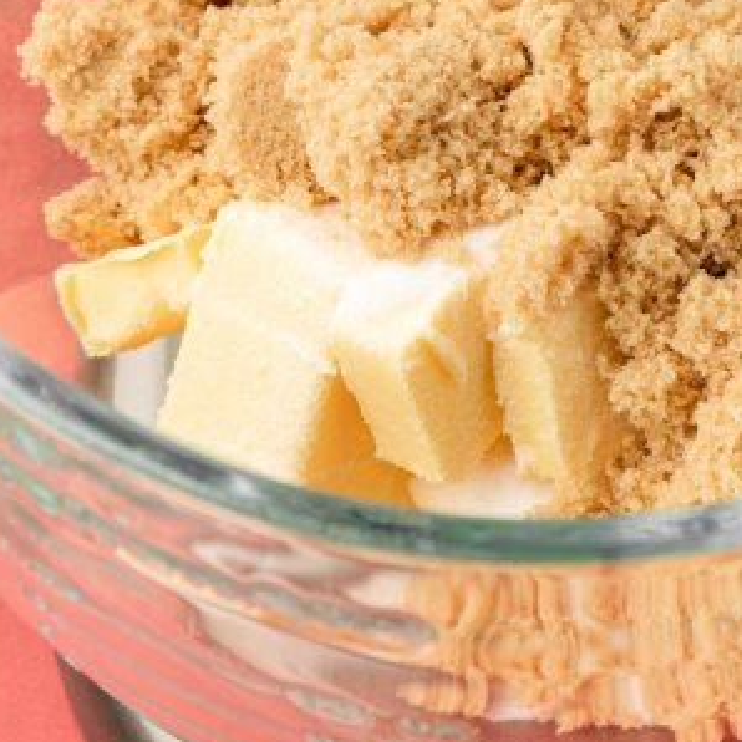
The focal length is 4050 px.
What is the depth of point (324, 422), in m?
0.586
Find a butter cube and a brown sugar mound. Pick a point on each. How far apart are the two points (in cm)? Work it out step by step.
Butter cube: pixel (275, 354), depth ≈ 58.8 cm
Brown sugar mound: pixel (591, 90), depth ≈ 59.8 cm
Gap in the image plane ≈ 6.0 cm
Depth gap = 59.8 - 58.8 = 1.0 cm
Total distance = √(gap in the image plane² + depth gap²) = √(6.0² + 1.0²) = 6.1 cm
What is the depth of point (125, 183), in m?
0.638
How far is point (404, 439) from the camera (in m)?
0.586
